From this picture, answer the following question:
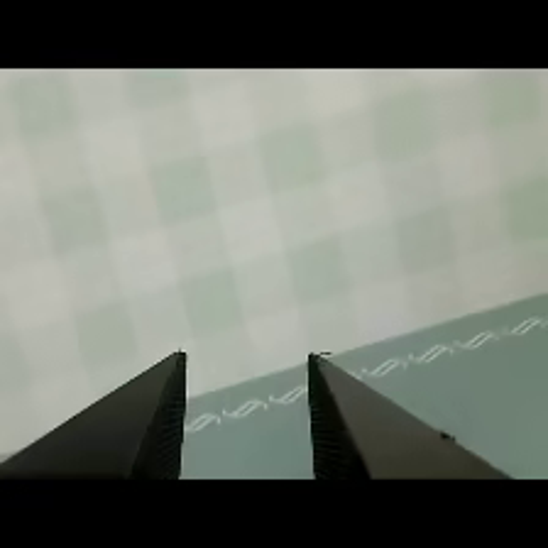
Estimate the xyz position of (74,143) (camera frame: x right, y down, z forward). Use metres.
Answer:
(-0.125, -0.097, 0.406)

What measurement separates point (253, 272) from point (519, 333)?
20.1 cm

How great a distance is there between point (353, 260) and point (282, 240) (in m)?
0.05

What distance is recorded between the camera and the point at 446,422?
432 mm

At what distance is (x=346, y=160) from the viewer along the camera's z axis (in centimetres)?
41.3

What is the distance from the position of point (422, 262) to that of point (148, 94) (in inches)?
8.91

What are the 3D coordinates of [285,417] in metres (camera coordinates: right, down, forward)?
(0.021, 0.097, 0.426)

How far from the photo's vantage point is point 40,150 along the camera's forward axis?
40.5 cm

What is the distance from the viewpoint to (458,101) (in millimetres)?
411

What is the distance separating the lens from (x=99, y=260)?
0.41 metres

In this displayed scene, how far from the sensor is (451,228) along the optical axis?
0.42 metres

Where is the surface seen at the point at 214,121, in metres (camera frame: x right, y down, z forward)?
(-0.029, -0.112, 0.407)

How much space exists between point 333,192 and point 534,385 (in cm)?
20.6

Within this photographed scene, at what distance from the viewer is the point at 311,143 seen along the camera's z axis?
0.41 m

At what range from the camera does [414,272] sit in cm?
42.4

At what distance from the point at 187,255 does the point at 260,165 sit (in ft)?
0.27

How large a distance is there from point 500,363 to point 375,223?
0.14 metres

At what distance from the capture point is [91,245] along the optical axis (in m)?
0.41
